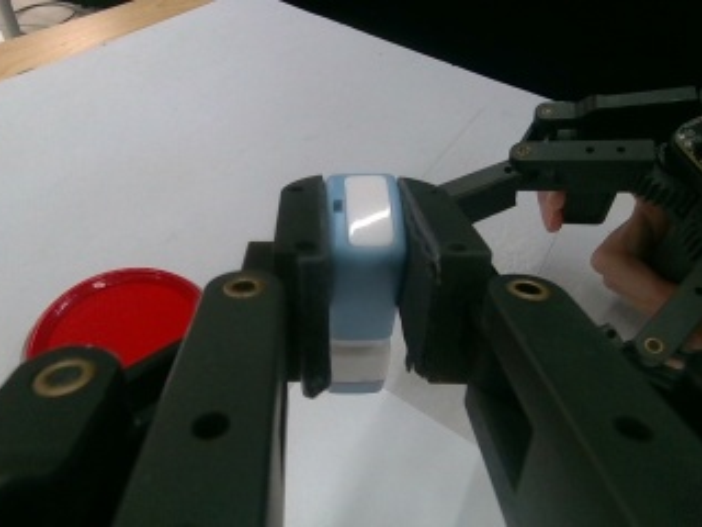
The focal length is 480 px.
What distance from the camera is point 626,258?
0.730 feet

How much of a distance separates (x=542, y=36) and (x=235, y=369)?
0.66m

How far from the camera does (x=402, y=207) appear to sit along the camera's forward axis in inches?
4.30

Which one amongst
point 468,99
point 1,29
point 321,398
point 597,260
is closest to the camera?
point 321,398

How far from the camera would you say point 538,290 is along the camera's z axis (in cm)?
8.1

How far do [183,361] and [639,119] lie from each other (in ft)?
0.63

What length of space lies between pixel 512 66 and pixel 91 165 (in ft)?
1.78

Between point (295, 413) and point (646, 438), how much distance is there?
0.531 feet

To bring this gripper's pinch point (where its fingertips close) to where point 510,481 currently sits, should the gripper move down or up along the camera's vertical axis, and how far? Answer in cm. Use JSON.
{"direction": "down", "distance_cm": 3.8}

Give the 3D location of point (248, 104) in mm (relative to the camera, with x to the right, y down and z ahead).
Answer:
(-78, -121, 357)

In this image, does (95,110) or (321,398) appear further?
(95,110)

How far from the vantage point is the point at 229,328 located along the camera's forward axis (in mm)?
68

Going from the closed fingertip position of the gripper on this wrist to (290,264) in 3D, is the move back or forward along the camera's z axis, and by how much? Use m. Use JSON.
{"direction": "back", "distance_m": 0.023}

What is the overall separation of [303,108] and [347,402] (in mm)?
241

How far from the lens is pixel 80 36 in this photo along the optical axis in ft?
1.41

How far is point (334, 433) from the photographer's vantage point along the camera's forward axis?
0.20 m

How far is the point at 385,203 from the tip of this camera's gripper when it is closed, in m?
0.01

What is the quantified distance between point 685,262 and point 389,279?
0.17 metres

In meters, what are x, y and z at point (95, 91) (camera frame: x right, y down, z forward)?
(-0.188, -0.126, 0.338)

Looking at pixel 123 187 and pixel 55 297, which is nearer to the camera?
pixel 55 297

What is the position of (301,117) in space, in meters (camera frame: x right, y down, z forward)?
(-0.037, -0.109, 0.355)

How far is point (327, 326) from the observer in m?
0.09

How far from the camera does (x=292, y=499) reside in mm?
176

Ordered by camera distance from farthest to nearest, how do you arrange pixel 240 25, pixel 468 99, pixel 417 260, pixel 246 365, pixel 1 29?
1. pixel 1 29
2. pixel 240 25
3. pixel 468 99
4. pixel 417 260
5. pixel 246 365

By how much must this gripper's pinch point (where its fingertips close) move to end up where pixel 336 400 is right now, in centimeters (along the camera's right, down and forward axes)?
(-0.6, 6.4, 9.8)

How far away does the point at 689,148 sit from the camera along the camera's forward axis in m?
0.17
